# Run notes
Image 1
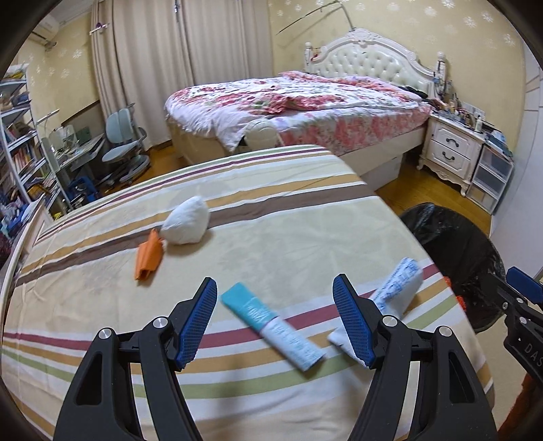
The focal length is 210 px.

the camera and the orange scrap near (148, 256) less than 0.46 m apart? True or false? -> true
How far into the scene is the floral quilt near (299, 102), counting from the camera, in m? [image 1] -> 0.668
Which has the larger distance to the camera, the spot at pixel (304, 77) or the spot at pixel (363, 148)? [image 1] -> spot at pixel (304, 77)
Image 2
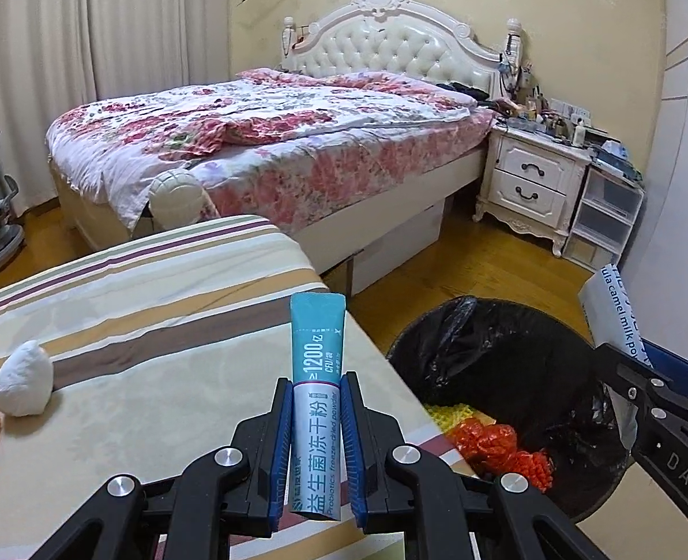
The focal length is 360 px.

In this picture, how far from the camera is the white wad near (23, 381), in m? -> 0.147
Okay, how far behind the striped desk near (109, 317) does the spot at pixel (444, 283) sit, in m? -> 1.143
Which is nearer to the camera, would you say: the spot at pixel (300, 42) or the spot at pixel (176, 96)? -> spot at pixel (176, 96)
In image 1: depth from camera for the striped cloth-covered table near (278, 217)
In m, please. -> 0.236
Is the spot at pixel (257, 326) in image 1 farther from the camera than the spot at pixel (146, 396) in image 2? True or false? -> false
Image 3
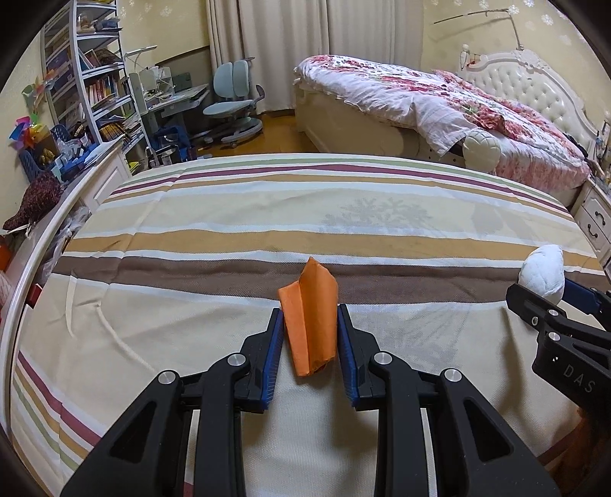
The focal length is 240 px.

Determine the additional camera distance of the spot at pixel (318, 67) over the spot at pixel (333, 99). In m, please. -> 0.175
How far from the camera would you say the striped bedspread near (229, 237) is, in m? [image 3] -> 0.176
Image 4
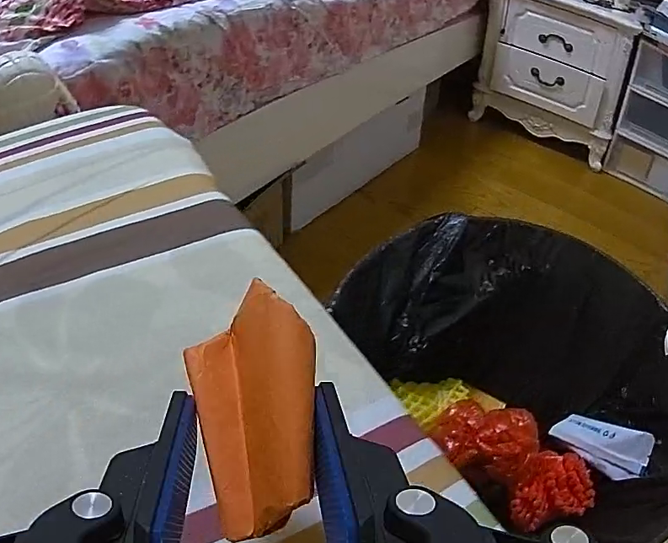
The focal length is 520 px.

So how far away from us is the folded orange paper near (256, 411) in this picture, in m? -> 0.105
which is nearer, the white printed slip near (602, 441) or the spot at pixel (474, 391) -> white printed slip near (602, 441)
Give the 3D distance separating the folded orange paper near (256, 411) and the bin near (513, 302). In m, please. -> 0.328
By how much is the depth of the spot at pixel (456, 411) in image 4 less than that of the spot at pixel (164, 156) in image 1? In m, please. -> 1.815
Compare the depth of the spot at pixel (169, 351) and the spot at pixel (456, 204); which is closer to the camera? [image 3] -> spot at pixel (169, 351)
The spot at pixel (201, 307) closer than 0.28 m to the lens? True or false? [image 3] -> true
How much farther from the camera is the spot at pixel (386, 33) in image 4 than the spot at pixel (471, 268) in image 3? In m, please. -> 0.959
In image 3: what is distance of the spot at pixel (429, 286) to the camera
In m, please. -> 0.138
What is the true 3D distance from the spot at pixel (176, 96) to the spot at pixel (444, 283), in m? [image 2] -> 1.796
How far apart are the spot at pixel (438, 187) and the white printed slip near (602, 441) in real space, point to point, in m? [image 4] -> 1.220
